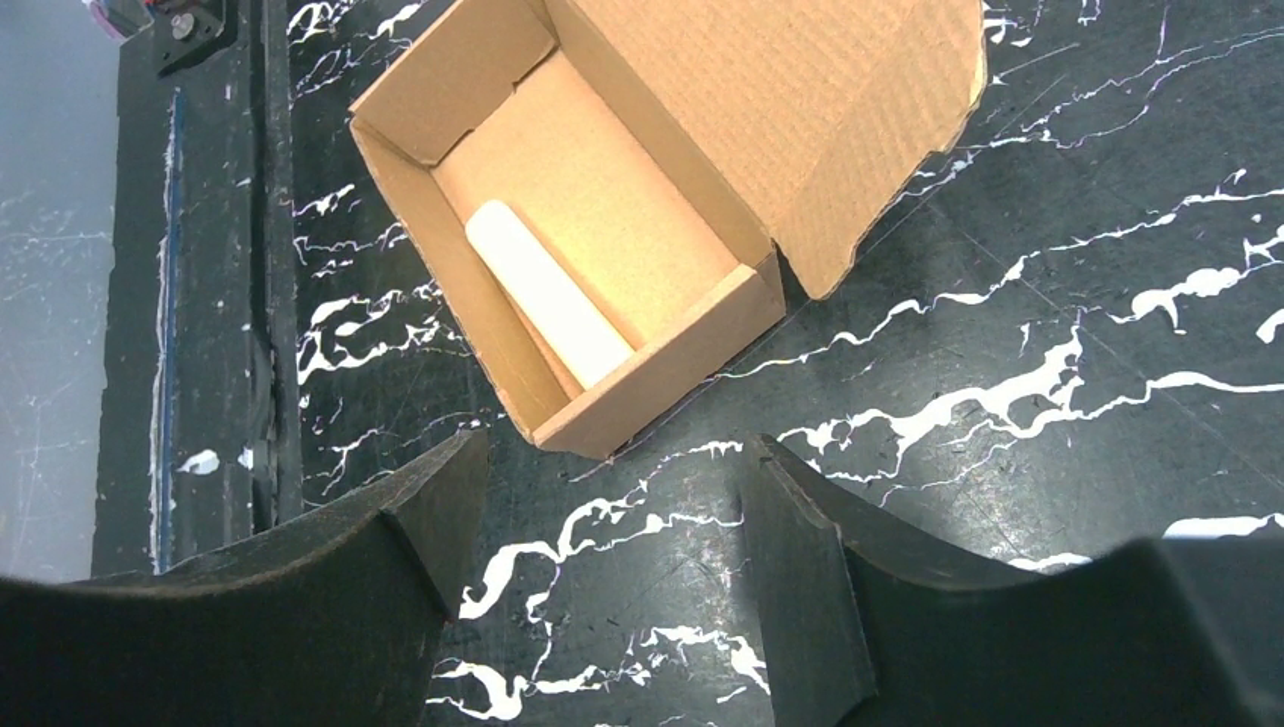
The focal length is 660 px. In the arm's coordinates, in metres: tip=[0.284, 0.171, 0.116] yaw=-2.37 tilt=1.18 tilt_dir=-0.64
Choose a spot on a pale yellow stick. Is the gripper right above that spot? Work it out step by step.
Pale yellow stick: pixel (591, 347)
Going straight down, the gripper lands at: (719, 488)
Gap right in the picture ~ -0.045 m
Gap up in the picture ~ 0.055 m
Picture right, in the arm's axes = (cos(yaw), sin(yaw)) = (cos(-2.37), sin(-2.37)) = (-0.717, -0.697)
Picture up, in the arm's axes = (-sin(yaw), cos(yaw)) = (0.697, -0.717)
Move = gap right * picture right + gap up * picture up = -0.045 * (-0.717, -0.697) + 0.055 * (0.697, -0.717) = (0.071, -0.008) m
Goal = tip + move = (0.284, 0.171) + (0.071, -0.008) = (0.355, 0.163) m
Distance to move = sqrt(0.071**2 + (-0.008)**2) = 0.071 m
Lined up (within 0.02 m)? 0.071 >= 0.02, so no
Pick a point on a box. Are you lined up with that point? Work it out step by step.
Box: pixel (692, 132)
Going straight down, the gripper lands at: (719, 488)
Gap right in the picture ~ 0.011 m (as if seen from straight overhead; perspective puts the point's pixel left of the landing spot)
Gap up in the picture ~ 0.108 m
Picture right, in the arm's axes = (cos(yaw), sin(yaw)) = (cos(-2.37), sin(-2.37)) = (-0.717, -0.697)
Picture up, in the arm's axes = (-sin(yaw), cos(yaw)) = (0.697, -0.717)
Move = gap right * picture right + gap up * picture up = 0.011 * (-0.717, -0.697) + 0.108 * (0.697, -0.717) = (0.067, -0.085) m
Goal = tip + move = (0.284, 0.171) + (0.067, -0.085) = (0.351, 0.086) m
Distance to move = sqrt(0.067**2 + (-0.085)**2) = 0.108 m
Lined up (within 0.02 m)? 0.108 >= 0.02, so no
